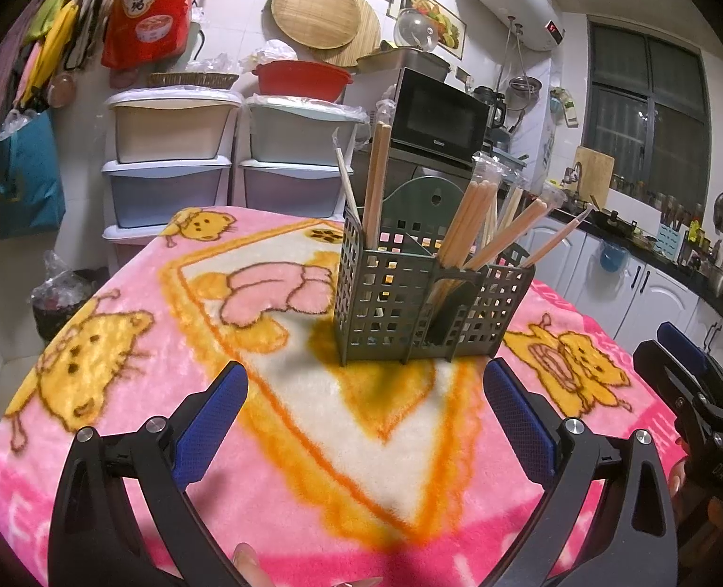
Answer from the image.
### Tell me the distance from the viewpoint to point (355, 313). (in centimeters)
~22.6 cm

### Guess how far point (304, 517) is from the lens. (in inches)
~4.8 in

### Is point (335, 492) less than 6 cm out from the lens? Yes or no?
No

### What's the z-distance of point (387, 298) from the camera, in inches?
~8.9 in

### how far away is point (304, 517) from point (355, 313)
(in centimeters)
~15.2 cm

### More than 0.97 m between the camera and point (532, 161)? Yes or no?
Yes

